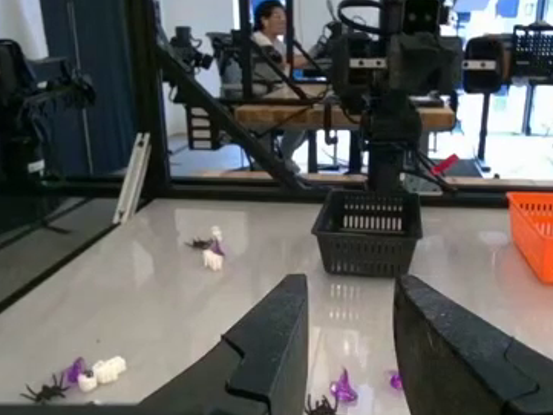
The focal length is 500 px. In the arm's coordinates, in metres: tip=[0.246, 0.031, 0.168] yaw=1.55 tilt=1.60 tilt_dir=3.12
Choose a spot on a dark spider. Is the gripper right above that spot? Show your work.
Dark spider: pixel (322, 414)
Where the gripper would land: below the picture
Error right in the picture ≈ -0.007 m
Error up in the picture ≈ 0.169 m
Picture right, in the arm's axes = (cos(yaw), sin(yaw)) = (cos(1.55), sin(1.55)) = (0.021, 1.000)
Picture up, in the arm's axes = (-sin(yaw), cos(yaw)) = (-1.000, 0.021)
Move = error right * picture right + error up * picture up = -0.007 * (0.021, 1.000) + 0.169 * (-1.000, 0.021) = (-0.169, -0.003) m
New position = tip + move = (0.246, 0.031) + (-0.169, -0.003) = (0.077, 0.028) m
Length of the move = sqrt((-0.169)^2 + (-0.003)^2) = 0.169 m
Lined up (within 0.02 m)? 0.169 >= 0.02, so no
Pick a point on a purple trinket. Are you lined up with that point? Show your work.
Purple trinket: pixel (342, 391)
Where the gripper would land: below the picture
Error right in the picture ≈ 0.008 m
Error up in the picture ≈ 0.191 m
Picture right, in the arm's axes = (cos(yaw), sin(yaw)) = (cos(1.55), sin(1.55)) = (0.021, 1.000)
Picture up, in the arm's axes = (-sin(yaw), cos(yaw)) = (-1.000, 0.021)
Move = error right * picture right + error up * picture up = 0.008 * (0.021, 1.000) + 0.191 * (-1.000, 0.021) = (-0.191, 0.012) m
New position = tip + move = (0.246, 0.031) + (-0.191, 0.012) = (0.055, 0.043) m
Length of the move = sqrt((-0.191)^2 + 0.012^2) = 0.191 m
Lined up (within 0.02 m)? 0.191 >= 0.02, so no
